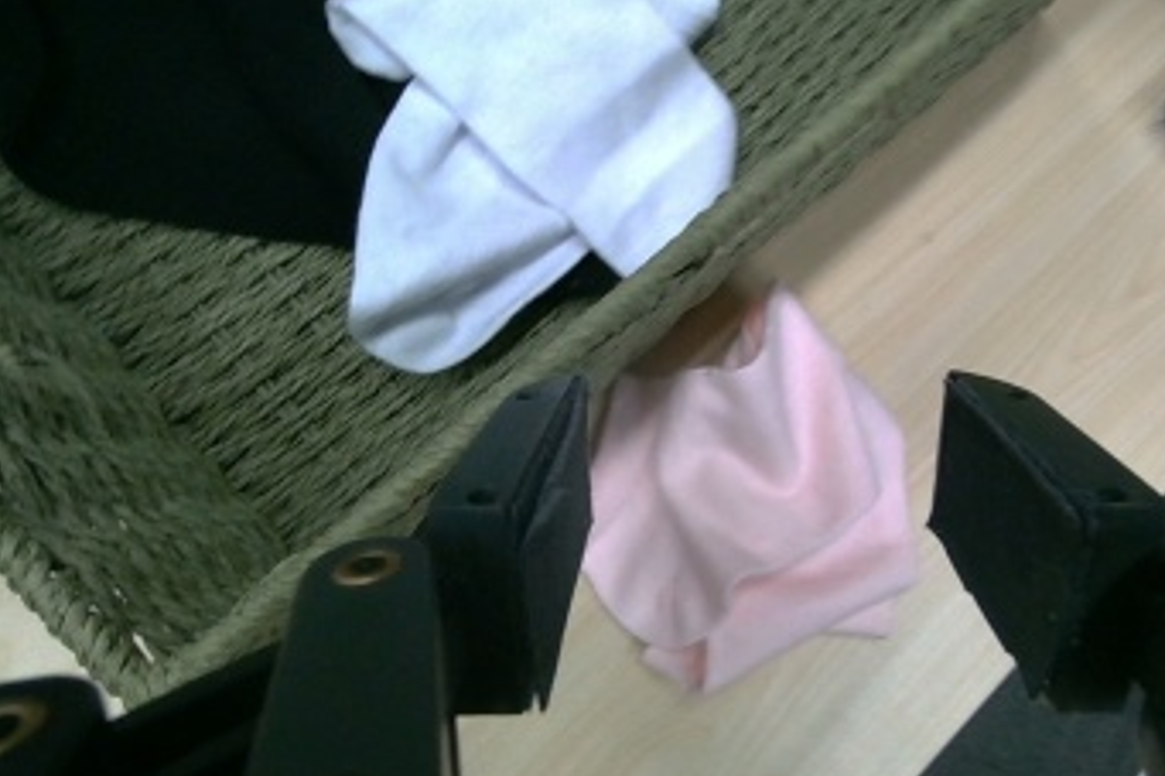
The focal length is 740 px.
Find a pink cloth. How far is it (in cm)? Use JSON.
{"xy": [756, 487], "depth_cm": 25.2}
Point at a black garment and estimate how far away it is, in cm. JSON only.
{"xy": [158, 94], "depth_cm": 24.0}
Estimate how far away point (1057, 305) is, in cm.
31.6
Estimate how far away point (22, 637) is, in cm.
23.0
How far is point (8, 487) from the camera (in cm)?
14.4
